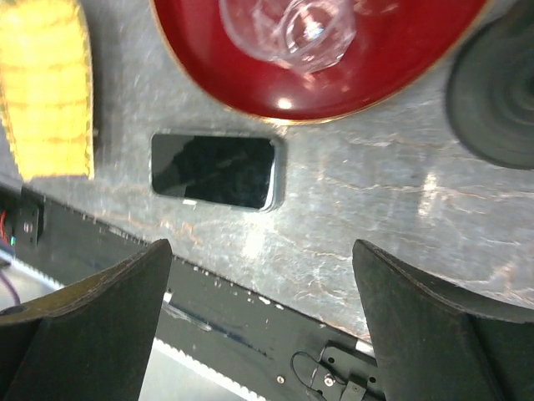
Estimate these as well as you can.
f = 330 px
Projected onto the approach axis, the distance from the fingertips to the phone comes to 0.151 m.
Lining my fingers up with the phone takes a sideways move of 0.027 m left.
